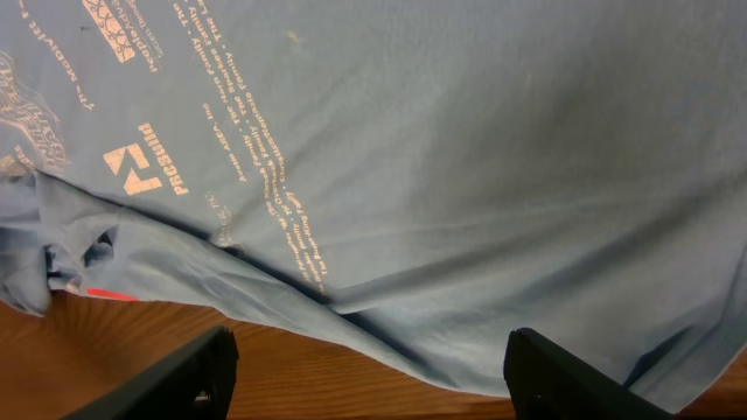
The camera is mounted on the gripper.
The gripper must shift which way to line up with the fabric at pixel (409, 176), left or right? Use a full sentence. The fabric at pixel (409, 176) lies to the gripper's right.
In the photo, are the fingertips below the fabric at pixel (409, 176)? Yes.
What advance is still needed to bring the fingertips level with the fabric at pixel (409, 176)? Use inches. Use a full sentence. Projected onto the approach axis, the distance from the fingertips to the fabric at pixel (409, 176) comes to 5.4in.
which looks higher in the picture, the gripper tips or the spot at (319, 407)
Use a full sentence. In the picture, the gripper tips appear higher than the spot at (319, 407).
